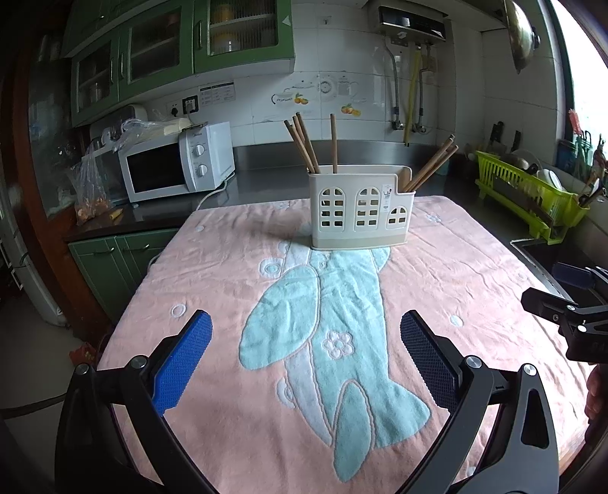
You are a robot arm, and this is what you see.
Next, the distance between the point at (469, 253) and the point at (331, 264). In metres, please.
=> about 0.294 metres
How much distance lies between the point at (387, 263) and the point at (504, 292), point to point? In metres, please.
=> about 0.234 metres
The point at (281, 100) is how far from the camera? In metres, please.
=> about 0.958 metres
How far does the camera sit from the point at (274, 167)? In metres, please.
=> about 1.112 metres
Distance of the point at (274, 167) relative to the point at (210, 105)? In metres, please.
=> about 0.467 metres
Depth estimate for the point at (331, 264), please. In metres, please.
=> about 0.395 metres
